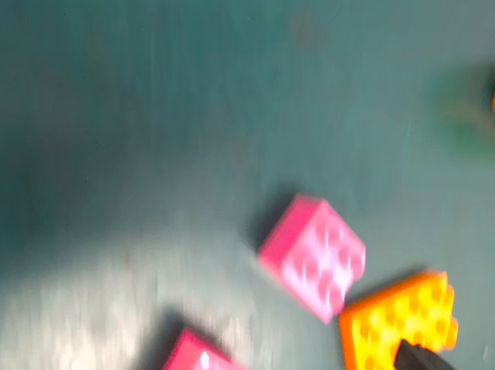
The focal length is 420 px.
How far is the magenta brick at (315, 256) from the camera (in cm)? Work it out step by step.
Real size ≈ 3.5 cm
Opposite edges: (286, 288), (346, 224)
Size in pixels = √((346 − 286)² + (288 − 224)²) = 88 px
Depth = focal length × real size ÷ size in pixels = 420 × 3.5 ÷ 88 = 16.7 cm
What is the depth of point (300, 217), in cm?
17.3
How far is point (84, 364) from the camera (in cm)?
14.8
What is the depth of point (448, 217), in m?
0.22
